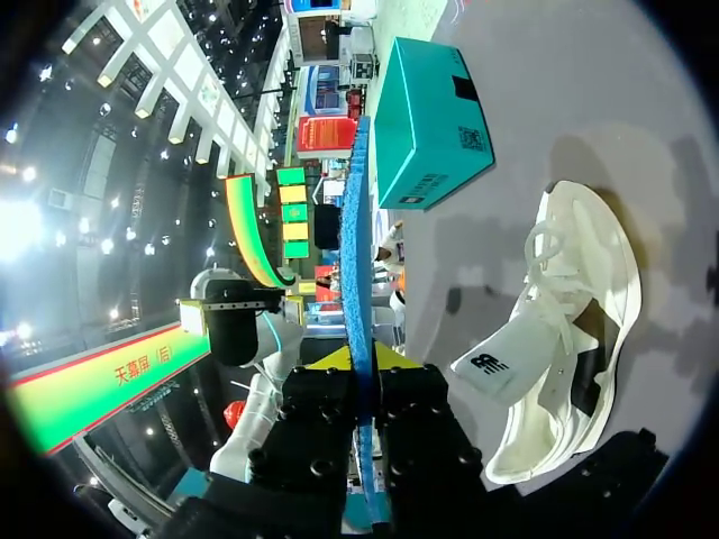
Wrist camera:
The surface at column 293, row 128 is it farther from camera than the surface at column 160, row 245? Yes
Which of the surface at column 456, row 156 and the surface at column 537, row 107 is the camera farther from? The surface at column 456, row 156
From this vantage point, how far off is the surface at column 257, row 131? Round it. 7.0m
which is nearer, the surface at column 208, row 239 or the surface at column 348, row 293 The surface at column 348, row 293
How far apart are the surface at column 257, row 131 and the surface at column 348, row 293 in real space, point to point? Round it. 9.1m
